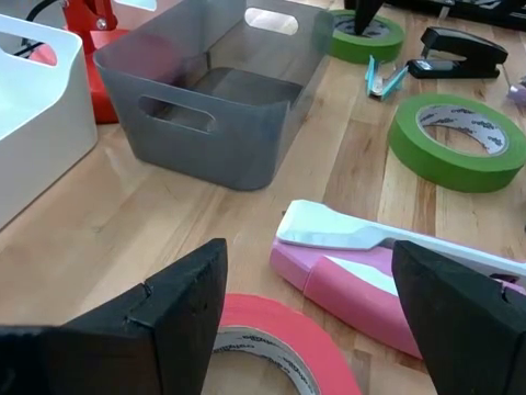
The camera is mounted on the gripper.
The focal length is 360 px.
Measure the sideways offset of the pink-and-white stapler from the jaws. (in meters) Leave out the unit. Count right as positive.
+0.020
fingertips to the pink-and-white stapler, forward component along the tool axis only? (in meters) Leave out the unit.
0.088
